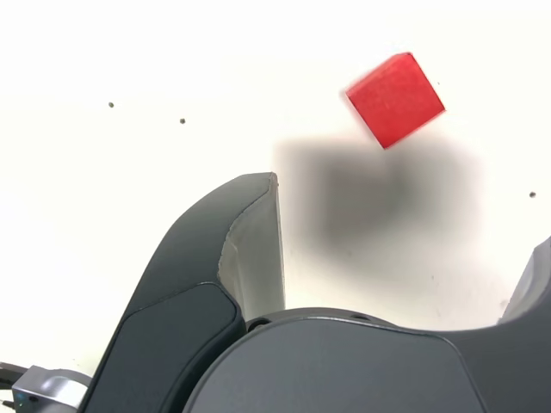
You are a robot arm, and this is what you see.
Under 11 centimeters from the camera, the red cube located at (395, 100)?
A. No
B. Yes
A
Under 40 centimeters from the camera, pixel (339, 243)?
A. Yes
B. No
A
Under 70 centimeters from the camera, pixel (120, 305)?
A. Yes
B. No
A
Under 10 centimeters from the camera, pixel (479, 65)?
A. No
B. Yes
A
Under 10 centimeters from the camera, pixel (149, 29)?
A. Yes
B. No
B
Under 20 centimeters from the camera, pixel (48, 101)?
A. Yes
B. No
B
